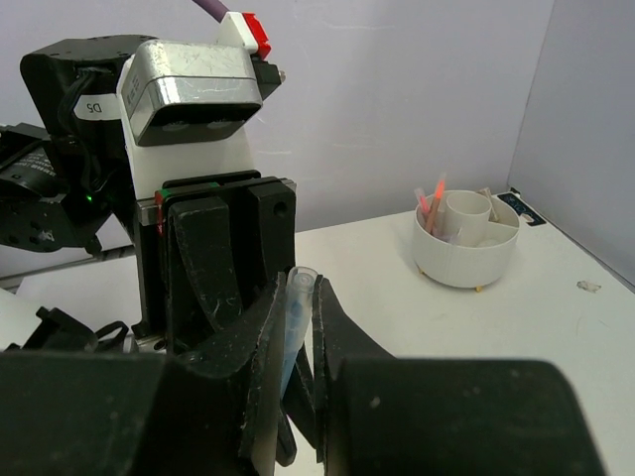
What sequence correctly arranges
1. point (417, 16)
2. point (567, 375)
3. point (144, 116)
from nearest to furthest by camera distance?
1. point (144, 116)
2. point (567, 375)
3. point (417, 16)

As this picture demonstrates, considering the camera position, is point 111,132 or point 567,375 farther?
point 567,375

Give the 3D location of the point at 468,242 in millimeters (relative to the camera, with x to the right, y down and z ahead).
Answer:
(214, -2, 550)

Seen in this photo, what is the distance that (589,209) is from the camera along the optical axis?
2.112ft

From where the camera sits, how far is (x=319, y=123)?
65.9 cm

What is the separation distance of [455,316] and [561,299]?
0.151 m

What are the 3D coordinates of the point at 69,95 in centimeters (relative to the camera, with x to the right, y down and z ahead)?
(-12.2, -7.3, 18.9)

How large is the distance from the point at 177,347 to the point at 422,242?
45.5 cm

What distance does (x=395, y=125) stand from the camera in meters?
0.693

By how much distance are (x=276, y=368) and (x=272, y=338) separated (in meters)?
0.014

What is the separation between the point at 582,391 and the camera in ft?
1.422

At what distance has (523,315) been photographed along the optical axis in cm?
51.8

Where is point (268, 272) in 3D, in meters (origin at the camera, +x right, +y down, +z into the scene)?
(-0.023, 0.013, 0.180)

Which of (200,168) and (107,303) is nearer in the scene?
(200,168)

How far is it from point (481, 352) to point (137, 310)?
48.7 centimetres

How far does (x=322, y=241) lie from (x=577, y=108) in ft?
1.526

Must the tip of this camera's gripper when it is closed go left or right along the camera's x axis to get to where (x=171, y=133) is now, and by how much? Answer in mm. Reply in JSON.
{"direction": "left", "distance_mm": 49}

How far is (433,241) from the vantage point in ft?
1.820

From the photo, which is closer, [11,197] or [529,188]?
[11,197]

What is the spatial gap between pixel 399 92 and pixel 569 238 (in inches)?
15.69

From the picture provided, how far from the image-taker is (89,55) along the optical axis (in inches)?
7.27

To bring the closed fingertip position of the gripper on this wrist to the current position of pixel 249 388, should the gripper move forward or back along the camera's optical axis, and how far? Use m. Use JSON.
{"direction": "back", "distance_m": 0.083}

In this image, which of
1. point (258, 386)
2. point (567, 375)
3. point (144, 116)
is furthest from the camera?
point (567, 375)

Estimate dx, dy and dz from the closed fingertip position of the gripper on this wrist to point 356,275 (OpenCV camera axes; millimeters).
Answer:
(66, 32, 452)

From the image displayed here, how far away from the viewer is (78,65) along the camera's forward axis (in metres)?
0.182

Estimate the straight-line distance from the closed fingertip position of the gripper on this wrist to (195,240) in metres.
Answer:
0.046

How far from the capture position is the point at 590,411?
41.7 cm
